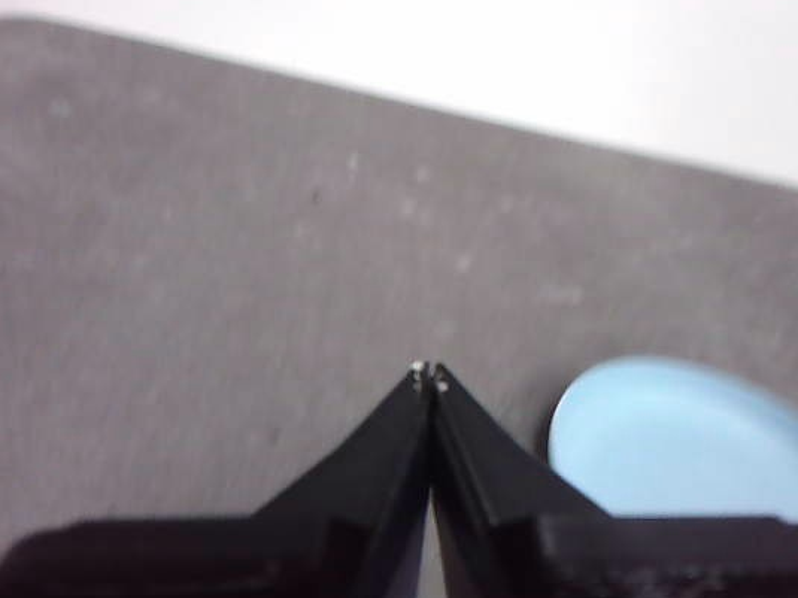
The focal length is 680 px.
[request] What direction, left or right, puts the gripper in line with the light-blue plate located at (654, 436)?
[reply] Right
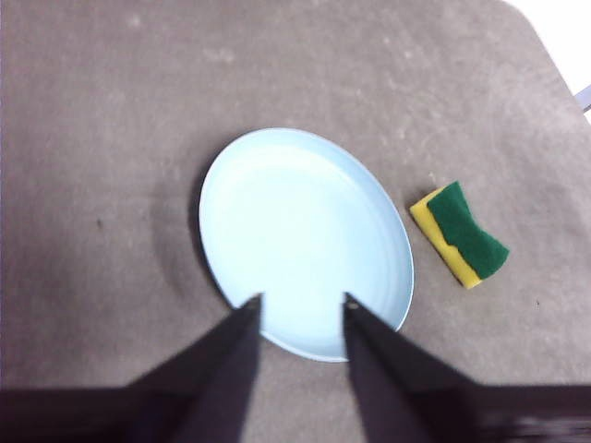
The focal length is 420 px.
[request] What direction, left or right, puts the gripper in line with the yellow-and-green sponge located at (473, 254)?
[reply] Right
